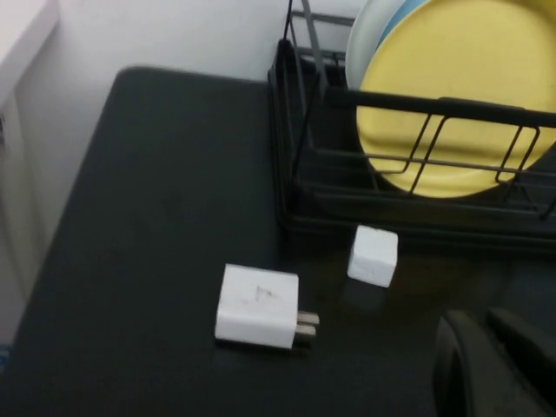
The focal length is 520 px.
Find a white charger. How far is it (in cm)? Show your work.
Position in the image: (257, 313)
Edges: (263, 344), (274, 271)
Size in pixels = √((274 − 263)² + (344 − 271)²) = 74 px
Actual size ≈ 5.2 cm
Depth = focal length × actual size / size in pixels = 520 × 5.2 / 74 = 36.5 cm
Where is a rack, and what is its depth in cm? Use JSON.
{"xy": [328, 190], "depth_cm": 47.3}
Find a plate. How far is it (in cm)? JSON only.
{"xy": [467, 49], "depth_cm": 46.9}
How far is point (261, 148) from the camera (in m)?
0.561
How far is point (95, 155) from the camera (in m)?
0.507
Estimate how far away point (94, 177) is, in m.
0.482
